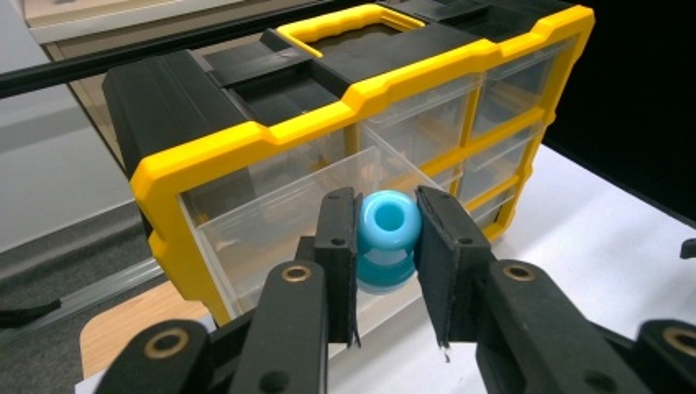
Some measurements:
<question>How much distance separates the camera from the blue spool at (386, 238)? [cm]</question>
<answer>9.4 cm or so.</answer>
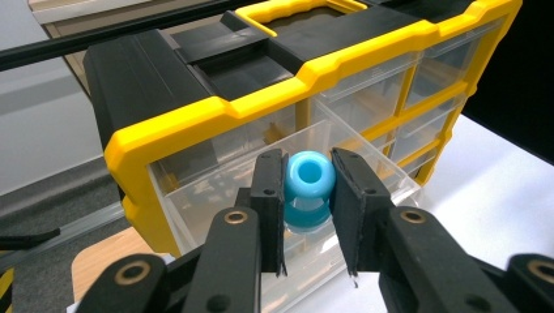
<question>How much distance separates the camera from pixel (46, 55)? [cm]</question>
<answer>78.1 cm or so.</answer>
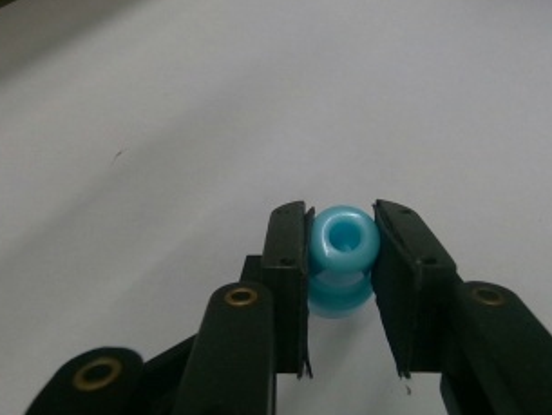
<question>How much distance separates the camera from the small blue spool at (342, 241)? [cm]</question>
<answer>8.7 cm or so.</answer>
